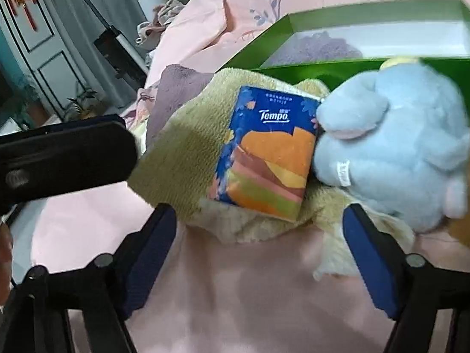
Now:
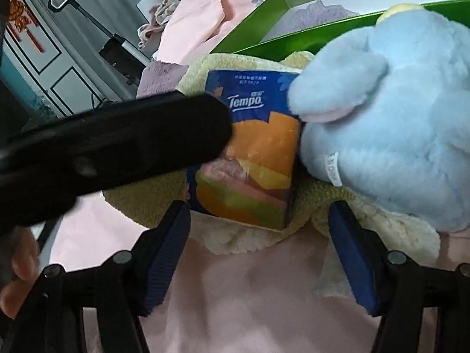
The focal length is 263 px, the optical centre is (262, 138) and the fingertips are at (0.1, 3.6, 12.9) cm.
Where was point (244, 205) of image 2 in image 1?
[267, 198]
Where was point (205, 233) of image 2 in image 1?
[218, 223]
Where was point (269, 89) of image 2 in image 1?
[294, 109]
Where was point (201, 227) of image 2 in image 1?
[215, 218]
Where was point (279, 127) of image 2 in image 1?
[300, 139]
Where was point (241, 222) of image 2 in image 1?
[262, 212]
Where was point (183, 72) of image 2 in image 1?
[205, 80]
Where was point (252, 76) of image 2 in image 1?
[280, 96]
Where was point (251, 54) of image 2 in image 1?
[270, 74]
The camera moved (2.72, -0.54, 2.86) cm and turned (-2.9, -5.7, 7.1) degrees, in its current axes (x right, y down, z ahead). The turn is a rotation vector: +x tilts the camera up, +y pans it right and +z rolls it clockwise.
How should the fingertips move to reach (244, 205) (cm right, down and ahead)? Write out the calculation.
Match in image 1: (267, 198)
Lens distortion: small
With the camera's turn undone = (267, 198) rotated by (2.9, 5.7, -7.1) degrees = (300, 182)
Disparity in x = 300 - 244 = 56 px
Pixels from centre = 300 - 262 = 38 px
Depth = (focal length * move right - pixels from centre * move ahead) / disparity = (263 * 2.72 - 38 * 2.86) / 56 = (715.36 - 108.68) / 56 = 606.68 / 56 = 10.8 cm
Right of the camera = (x - centre x) * depth / focal length = (244 - 262) * 10.8 / 263 = -0.7 cm
Down from the camera = (y - centre y) * depth / focal length = (205 - 138) * 10.8 / 263 = 2.8 cm
From the fingertips = (right, down, depth) - fingertips = (-0.7, 2.8, 10.8) - (0.1, 3.6, 12.9) = (-0.8, -0.8, -2.1) cm
Is that point where the fingertips would close? maybe
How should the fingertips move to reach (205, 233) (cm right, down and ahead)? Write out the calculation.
Match in image 1: (218, 223)
Lens distortion: small
With the camera's turn undone = (218, 223) rotated by (2.9, 5.7, -7.1) degrees = (255, 211)
Disparity in x = 255 - 205 = 50 px
Pixels from centre = 255 - 262 = -7 px
Depth = (focal length * move right - pixels from centre * move ahead) / disparity = (263 * 2.72 - (-7) * 2.86) / 50 = (715.36 - (-20.02)) / 50 = 735.38 / 50 = 14.7 cm
Right of the camera ≈ -3.4 cm
Down from the camera ≈ 5.7 cm
From the fingertips = (right, down, depth) - fingertips = (-3.4, 5.7, 14.7) - (0.1, 3.6, 12.9) = (-3.5, 2.1, 1.8) cm
Is that point where the fingertips would close? no
